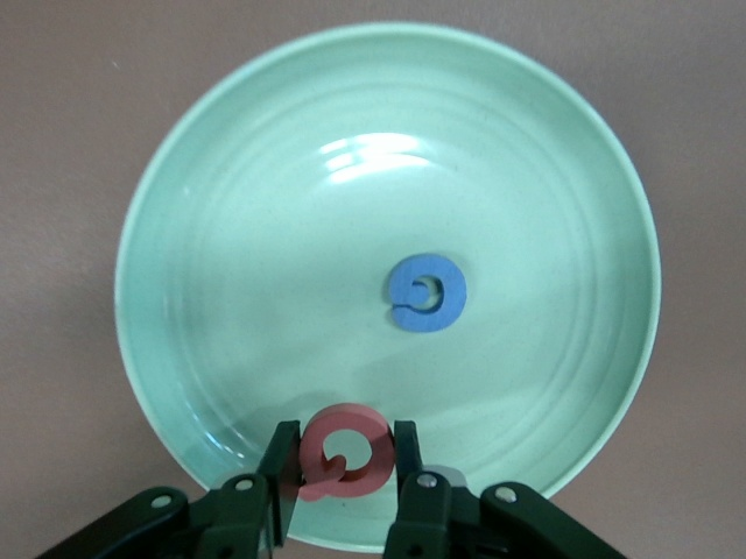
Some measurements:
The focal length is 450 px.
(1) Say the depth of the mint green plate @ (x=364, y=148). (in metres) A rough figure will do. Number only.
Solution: 0.17
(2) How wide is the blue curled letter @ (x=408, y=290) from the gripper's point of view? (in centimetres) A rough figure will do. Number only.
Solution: 3
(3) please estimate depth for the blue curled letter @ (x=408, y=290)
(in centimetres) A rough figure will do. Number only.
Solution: 18
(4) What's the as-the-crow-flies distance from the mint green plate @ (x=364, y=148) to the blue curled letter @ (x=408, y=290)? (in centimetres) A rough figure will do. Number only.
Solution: 6
